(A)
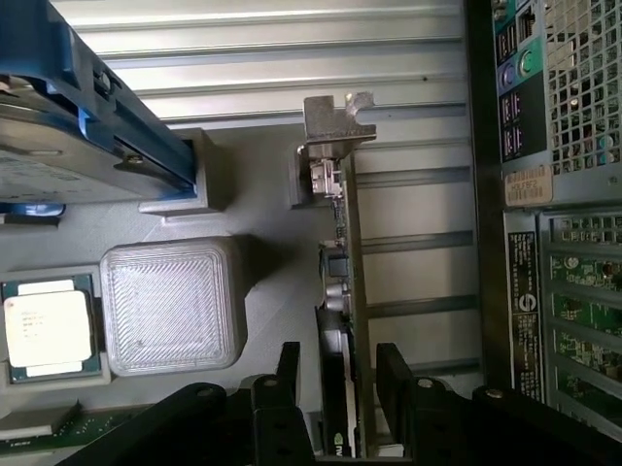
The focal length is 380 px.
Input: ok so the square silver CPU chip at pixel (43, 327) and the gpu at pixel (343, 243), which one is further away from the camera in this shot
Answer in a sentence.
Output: Of the square silver CPU chip at pixel (43, 327) and the gpu at pixel (343, 243), the more remote from the camera is the square silver CPU chip.
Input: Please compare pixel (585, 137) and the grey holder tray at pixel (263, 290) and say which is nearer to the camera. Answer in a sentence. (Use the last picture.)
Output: Between pixel (585, 137) and the grey holder tray at pixel (263, 290), the one more in the foreground is pixel (585, 137).
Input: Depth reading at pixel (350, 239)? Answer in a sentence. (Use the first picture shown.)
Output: Pixel (350, 239) appears at a camera distance of 14.3 cm.
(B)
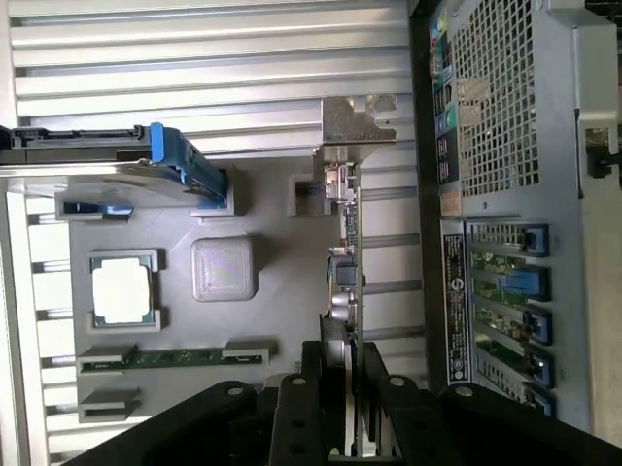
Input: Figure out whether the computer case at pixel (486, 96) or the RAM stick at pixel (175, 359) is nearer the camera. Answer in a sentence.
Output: Weighing the RAM stick at pixel (175, 359) against the computer case at pixel (486, 96) for camera distance, the nearer is the computer case.
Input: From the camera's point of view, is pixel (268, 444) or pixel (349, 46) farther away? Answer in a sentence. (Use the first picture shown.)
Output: Of pixel (349, 46) and pixel (268, 444), the one sitting further away is pixel (349, 46).
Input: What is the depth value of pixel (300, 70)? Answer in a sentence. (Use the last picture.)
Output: The photo places pixel (300, 70) at a depth of 31.6 cm.
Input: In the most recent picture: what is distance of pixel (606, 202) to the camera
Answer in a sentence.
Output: The range from the camera to pixel (606, 202) is 15.0 cm.
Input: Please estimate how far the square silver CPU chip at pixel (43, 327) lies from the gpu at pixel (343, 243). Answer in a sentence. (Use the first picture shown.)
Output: The 3D distance between the square silver CPU chip at pixel (43, 327) and the gpu at pixel (343, 243) comes to 16.5 cm.
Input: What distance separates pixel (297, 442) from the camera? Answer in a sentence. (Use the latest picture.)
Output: The range from the camera to pixel (297, 442) is 7.7 cm.
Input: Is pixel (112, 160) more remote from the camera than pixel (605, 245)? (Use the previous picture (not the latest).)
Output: No
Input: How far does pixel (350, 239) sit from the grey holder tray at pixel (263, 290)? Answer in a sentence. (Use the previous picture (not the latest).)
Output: As the crow flies, the grey holder tray at pixel (263, 290) to pixel (350, 239) is 9.0 cm.
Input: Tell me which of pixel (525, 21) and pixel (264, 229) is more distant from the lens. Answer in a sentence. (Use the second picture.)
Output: Of pixel (525, 21) and pixel (264, 229), the one with the larger depth is pixel (264, 229).
